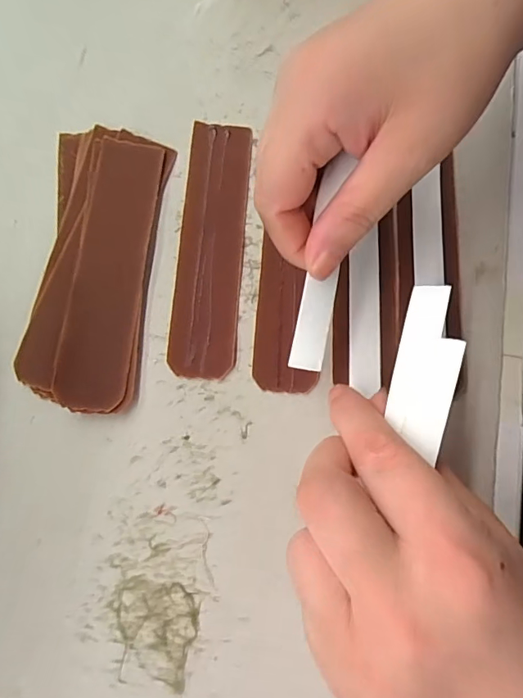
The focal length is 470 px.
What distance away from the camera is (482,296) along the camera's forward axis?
0.24 meters

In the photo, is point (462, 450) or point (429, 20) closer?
point (429, 20)

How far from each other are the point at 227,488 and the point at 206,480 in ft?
0.03

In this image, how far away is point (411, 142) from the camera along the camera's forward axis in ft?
0.55

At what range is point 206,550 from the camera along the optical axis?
20.5 cm

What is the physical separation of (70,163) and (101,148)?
18mm

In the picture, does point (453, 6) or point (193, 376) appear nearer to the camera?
point (453, 6)

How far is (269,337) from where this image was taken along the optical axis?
0.756ft

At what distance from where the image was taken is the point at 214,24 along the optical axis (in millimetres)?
275

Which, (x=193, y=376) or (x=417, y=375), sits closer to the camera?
(x=417, y=375)

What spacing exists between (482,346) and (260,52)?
0.21m

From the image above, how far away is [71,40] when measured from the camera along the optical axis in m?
0.28

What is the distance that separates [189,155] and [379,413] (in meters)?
0.17

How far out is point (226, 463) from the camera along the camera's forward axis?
216 millimetres

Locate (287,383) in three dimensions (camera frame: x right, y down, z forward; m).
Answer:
(0.013, 0.017, 0.224)

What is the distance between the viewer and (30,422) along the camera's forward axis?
21.7 centimetres

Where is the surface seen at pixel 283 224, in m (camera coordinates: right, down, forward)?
(0.009, -0.049, 0.187)

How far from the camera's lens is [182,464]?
0.21 metres

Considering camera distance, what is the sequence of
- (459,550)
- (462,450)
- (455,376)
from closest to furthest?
(459,550) → (455,376) → (462,450)

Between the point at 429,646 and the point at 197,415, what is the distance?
0.422 ft

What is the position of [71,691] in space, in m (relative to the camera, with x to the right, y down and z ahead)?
(-0.078, 0.141, 0.189)

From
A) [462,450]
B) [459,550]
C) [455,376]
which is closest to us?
[459,550]

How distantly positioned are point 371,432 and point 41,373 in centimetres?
15.1
